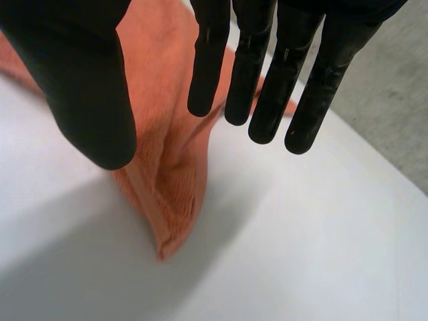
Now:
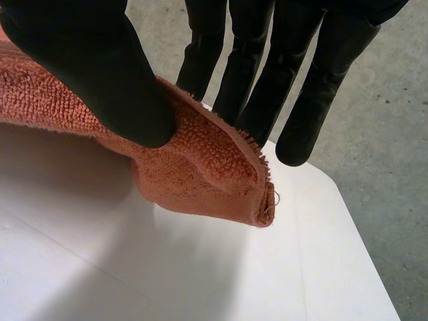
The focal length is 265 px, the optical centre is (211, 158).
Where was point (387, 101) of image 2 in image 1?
out of view
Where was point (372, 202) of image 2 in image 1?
out of view
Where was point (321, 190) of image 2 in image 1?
[422, 215]
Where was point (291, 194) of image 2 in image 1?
[392, 211]
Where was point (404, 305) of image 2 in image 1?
out of view
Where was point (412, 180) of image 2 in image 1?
out of view
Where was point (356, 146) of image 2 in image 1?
out of view
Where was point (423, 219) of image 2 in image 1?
out of view
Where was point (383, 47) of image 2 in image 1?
out of view
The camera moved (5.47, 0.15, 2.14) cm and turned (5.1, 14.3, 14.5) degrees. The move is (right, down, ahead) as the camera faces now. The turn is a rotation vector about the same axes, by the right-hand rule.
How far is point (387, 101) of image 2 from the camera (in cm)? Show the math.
Match in image 1: out of view, so can't triangulate
Estimated depth ≈ 57.7 cm
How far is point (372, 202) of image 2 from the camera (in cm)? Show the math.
Match in image 1: out of view, so can't triangulate
Estimated depth ≈ 65.8 cm
